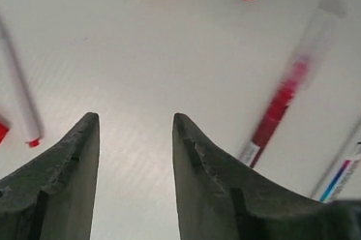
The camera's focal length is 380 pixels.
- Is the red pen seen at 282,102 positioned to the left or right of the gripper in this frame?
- right
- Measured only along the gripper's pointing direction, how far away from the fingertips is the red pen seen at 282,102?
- about 1.5 inches
